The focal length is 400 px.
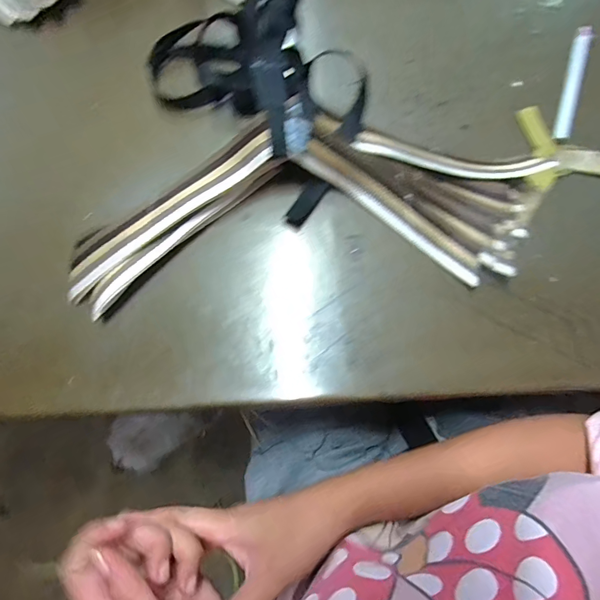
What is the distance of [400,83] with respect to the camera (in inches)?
15.30

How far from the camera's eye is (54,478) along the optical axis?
980mm

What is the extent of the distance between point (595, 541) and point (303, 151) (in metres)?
0.297

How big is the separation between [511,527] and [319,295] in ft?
0.660

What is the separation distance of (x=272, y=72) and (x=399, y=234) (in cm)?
16.8

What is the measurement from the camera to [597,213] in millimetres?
354

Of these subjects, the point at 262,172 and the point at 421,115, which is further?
the point at 421,115

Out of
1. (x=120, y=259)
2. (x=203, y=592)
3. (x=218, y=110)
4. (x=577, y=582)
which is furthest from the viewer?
(x=218, y=110)

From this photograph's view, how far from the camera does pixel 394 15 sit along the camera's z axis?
0.403m

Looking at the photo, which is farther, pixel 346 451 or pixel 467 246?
pixel 346 451

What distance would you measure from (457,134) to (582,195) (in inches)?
4.82

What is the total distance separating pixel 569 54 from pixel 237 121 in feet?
1.111

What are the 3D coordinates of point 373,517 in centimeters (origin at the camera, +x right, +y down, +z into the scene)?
(5.1, 15.1, 27.8)

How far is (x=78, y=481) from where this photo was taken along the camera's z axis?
3.190 ft

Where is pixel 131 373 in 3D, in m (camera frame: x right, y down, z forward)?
(-0.131, 0.057, 0.312)

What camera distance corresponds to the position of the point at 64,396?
0.994ft

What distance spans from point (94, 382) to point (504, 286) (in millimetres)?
341

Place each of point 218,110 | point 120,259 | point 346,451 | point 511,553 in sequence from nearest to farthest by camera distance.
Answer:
1. point 511,553
2. point 120,259
3. point 218,110
4. point 346,451

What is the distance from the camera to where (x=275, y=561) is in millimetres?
255

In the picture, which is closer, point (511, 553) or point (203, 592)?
point (511, 553)

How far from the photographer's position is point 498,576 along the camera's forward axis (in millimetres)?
201

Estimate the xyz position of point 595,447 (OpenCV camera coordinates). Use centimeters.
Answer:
(21.1, 10.6, 28.7)

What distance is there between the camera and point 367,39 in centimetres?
39.8
